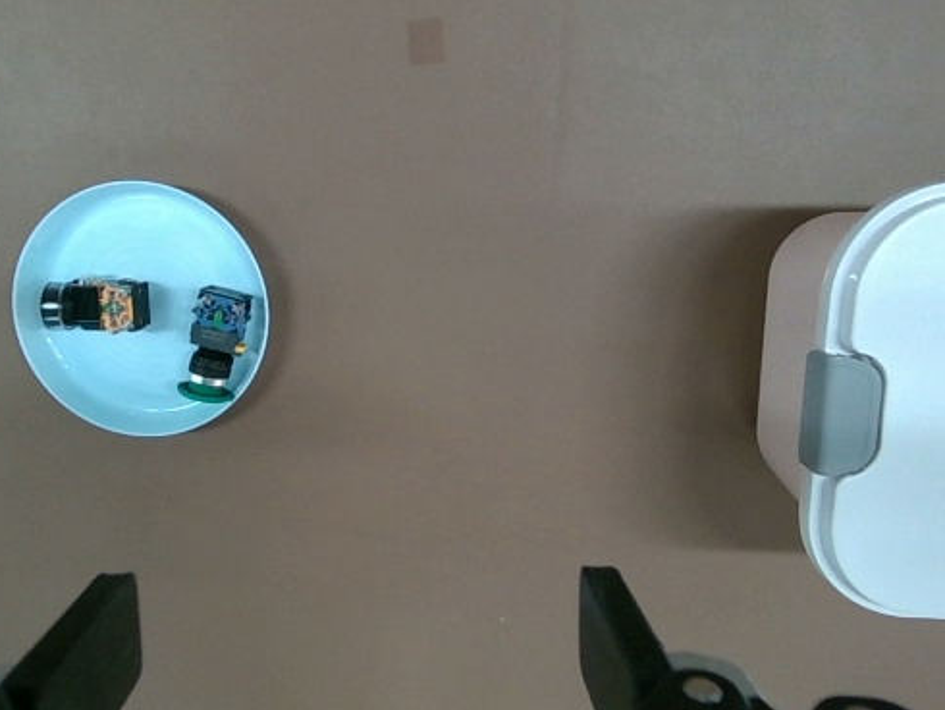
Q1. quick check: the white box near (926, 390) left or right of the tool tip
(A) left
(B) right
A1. (B) right

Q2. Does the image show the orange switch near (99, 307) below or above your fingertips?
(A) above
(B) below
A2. (A) above

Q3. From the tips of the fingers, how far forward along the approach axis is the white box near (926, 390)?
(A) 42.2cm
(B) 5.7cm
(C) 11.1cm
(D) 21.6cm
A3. (D) 21.6cm

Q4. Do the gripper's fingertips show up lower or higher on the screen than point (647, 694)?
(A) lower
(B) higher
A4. (B) higher

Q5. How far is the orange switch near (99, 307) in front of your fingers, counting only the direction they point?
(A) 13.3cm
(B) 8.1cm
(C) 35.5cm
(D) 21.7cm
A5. (C) 35.5cm

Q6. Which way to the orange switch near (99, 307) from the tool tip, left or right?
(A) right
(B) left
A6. (B) left

